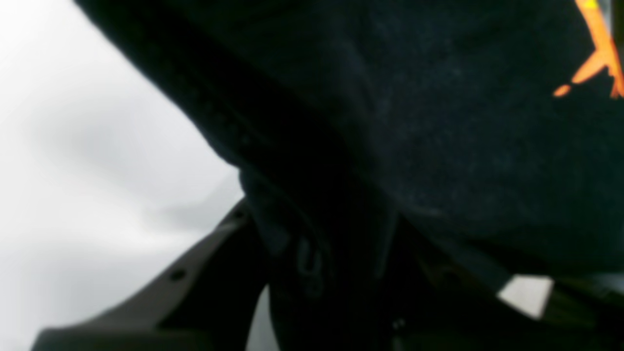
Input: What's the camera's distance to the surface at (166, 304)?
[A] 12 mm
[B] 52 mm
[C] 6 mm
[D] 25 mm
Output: [B] 52 mm
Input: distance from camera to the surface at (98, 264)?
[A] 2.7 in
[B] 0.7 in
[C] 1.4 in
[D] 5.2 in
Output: [D] 5.2 in
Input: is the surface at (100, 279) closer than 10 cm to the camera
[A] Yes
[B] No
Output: [B] No
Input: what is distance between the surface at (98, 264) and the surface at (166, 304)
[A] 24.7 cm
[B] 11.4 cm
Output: [B] 11.4 cm
